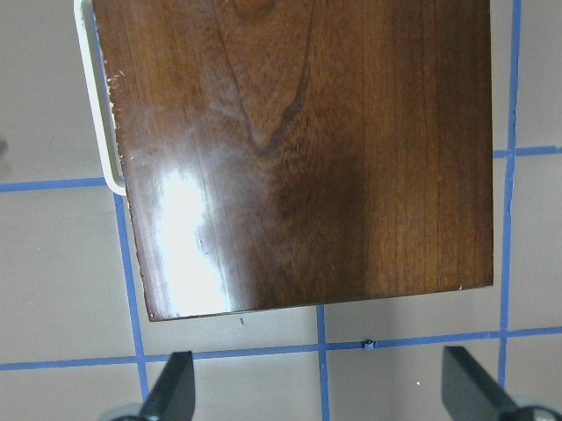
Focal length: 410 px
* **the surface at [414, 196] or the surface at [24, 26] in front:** The surface at [414, 196]
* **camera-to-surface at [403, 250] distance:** 0.296 meters
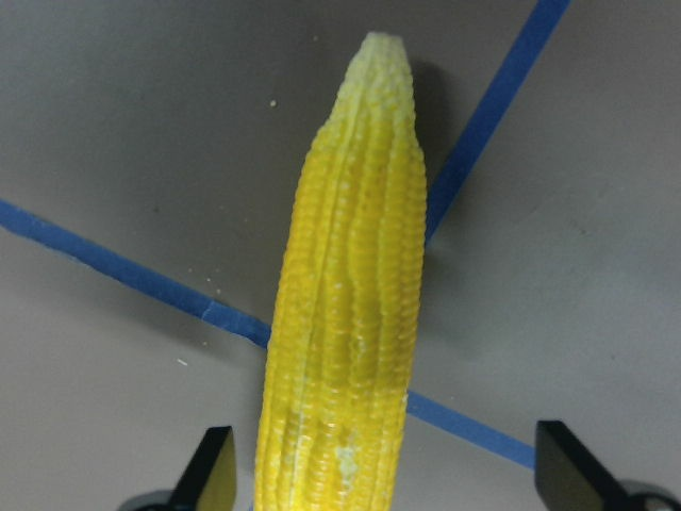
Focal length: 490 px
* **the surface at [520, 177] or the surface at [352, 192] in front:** The surface at [352, 192]
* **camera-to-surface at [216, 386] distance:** 0.207 meters
